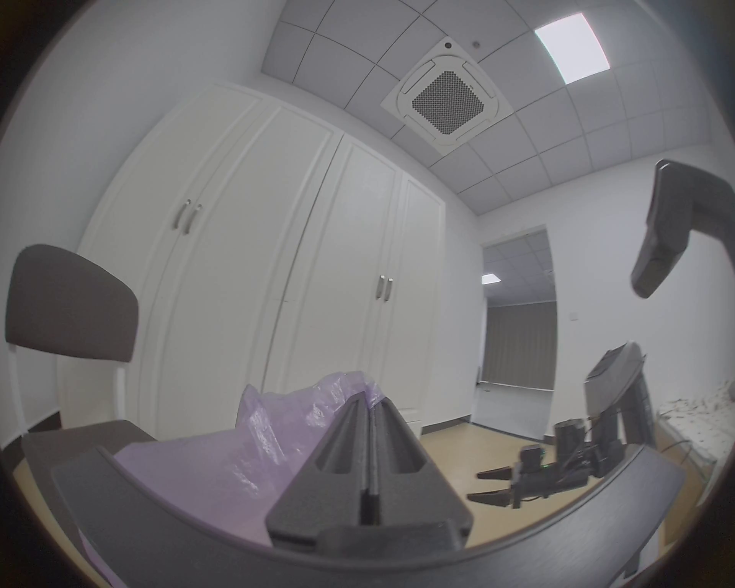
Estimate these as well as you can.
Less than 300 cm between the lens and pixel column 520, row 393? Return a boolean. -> false
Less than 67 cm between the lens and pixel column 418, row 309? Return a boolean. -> false
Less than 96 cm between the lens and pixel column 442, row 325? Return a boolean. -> false
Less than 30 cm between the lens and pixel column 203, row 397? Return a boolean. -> false
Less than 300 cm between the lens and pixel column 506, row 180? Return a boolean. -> true
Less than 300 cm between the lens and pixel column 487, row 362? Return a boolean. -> false
